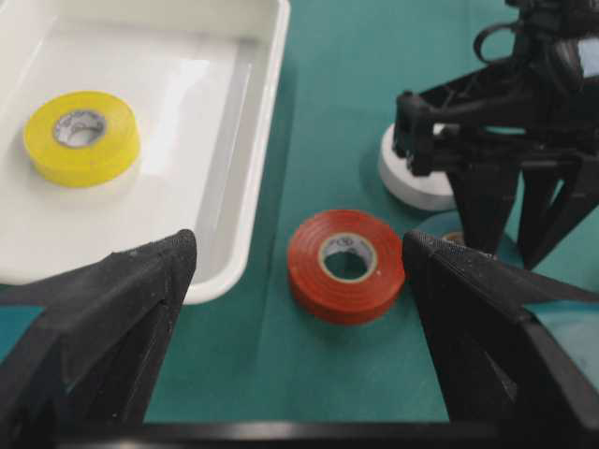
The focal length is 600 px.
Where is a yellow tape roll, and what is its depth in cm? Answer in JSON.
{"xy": [81, 136], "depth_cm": 42.5}
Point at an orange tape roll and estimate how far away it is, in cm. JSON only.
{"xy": [338, 299], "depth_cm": 34.8}
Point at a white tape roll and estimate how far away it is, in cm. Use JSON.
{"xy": [427, 194], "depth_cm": 40.0}
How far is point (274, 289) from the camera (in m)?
0.371
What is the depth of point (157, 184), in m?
0.411
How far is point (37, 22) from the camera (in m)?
0.482
